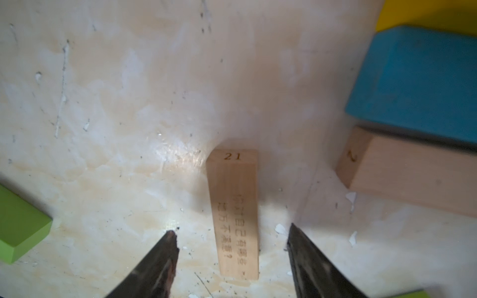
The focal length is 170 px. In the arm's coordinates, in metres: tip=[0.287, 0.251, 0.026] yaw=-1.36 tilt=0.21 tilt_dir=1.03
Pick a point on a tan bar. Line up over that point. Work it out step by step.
Tan bar: pixel (236, 214)
Going straight down, the gripper lands at: (234, 239)
Error right in the picture: about 0.002 m
Error up in the picture: about 0.017 m
Picture right, in the arm's axes = (cos(yaw), sin(yaw)) = (cos(-1.36), sin(-1.36)) = (0.209, -0.978)
Picture up, in the arm's axes = (-sin(yaw), cos(yaw)) = (0.978, 0.209)
Move = error right * picture right + error up * picture up = 0.002 * (0.209, -0.978) + 0.017 * (0.978, 0.209) = (0.017, 0.002) m
New position = tip + move = (0.287, 0.251) + (0.017, 0.002) = (0.304, 0.253) m
Length of the move = sqrt(0.017^2 + 0.002^2) = 0.017 m
Lined up before moving (within 0.02 m)? 0.017 < 0.02, so yes
